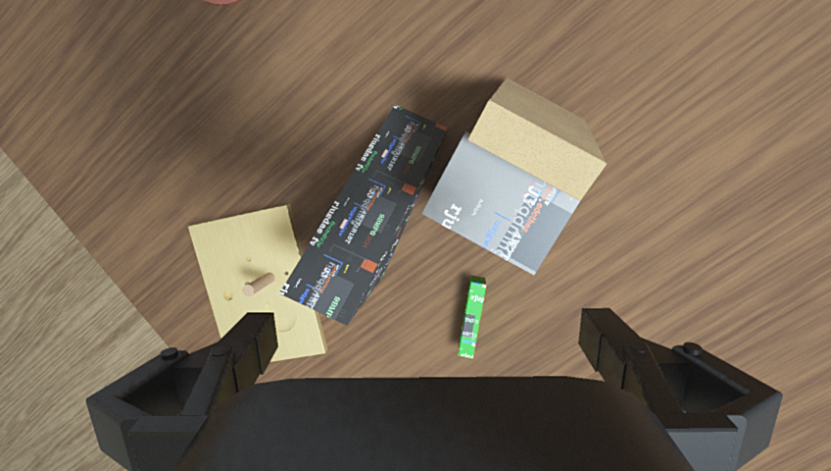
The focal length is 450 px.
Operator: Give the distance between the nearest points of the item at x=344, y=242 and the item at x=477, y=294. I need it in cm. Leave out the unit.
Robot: 8
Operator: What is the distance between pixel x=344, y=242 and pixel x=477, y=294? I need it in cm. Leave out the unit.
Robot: 13
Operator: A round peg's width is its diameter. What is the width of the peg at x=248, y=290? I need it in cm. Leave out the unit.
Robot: 1
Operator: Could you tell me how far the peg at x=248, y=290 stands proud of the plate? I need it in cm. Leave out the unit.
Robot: 4
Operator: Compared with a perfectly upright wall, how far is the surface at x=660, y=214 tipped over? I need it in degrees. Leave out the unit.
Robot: 90
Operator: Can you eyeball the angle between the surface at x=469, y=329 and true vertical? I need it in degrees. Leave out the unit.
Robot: 90
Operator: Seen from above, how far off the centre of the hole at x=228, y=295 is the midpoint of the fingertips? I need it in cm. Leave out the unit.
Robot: 24
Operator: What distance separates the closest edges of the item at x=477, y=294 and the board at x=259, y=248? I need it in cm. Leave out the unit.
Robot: 13
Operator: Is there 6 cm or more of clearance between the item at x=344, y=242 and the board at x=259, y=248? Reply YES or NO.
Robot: NO.
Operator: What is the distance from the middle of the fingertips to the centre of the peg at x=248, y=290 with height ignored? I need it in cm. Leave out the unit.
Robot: 19
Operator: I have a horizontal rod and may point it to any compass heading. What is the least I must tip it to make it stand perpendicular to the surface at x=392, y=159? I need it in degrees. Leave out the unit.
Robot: 50
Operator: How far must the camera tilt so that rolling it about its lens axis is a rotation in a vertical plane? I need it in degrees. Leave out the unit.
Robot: 78
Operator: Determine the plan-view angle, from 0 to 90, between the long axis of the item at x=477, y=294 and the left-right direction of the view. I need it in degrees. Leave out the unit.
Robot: 82
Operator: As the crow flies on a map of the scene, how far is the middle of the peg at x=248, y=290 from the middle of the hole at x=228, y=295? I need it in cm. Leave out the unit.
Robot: 5
